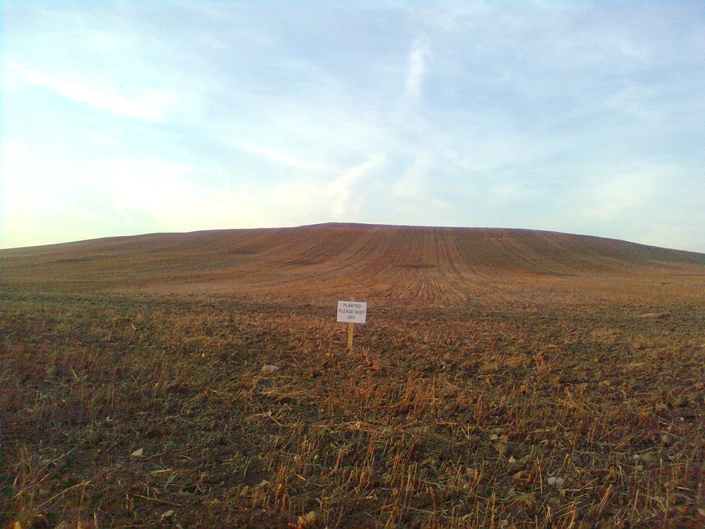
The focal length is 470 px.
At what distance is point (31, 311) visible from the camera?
1159 cm

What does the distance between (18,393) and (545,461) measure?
6163 mm

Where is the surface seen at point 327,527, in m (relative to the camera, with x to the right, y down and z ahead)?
(-0.19, 1.95, 3.49)

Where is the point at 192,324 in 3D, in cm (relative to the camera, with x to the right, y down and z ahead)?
(-366, 137, 1074)

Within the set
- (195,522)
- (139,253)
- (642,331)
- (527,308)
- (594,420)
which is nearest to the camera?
(195,522)

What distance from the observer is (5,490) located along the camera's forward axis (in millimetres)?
3805

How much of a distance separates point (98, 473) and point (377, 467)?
8.05ft

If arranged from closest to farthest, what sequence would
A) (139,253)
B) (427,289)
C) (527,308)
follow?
(527,308) < (427,289) < (139,253)

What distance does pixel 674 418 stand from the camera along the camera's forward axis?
5746mm

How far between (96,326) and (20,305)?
452 cm

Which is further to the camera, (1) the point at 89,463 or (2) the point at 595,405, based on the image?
(2) the point at 595,405

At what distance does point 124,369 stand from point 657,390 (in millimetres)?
7830

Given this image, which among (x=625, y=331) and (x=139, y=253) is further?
(x=139, y=253)

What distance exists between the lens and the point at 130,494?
3.81m

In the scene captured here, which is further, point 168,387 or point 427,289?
point 427,289

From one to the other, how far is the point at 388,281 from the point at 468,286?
5098mm

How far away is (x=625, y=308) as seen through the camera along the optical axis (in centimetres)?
1597

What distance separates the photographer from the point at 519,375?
24.6 feet

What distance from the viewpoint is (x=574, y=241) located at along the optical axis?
60.2 m

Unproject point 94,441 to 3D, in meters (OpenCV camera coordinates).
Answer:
(-2.62, 1.79, 4.78)

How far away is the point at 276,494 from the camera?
383cm

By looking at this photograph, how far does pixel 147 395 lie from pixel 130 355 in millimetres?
1959

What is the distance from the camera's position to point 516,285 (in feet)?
90.2
